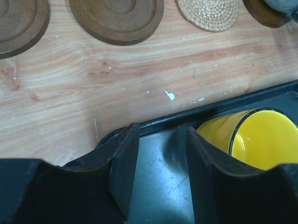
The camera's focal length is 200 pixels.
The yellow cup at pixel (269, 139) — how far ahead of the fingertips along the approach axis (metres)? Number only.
0.028
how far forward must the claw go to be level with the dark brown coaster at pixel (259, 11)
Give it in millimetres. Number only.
219
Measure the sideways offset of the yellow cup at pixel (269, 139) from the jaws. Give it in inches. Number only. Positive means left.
-4.6
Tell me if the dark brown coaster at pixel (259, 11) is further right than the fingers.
yes
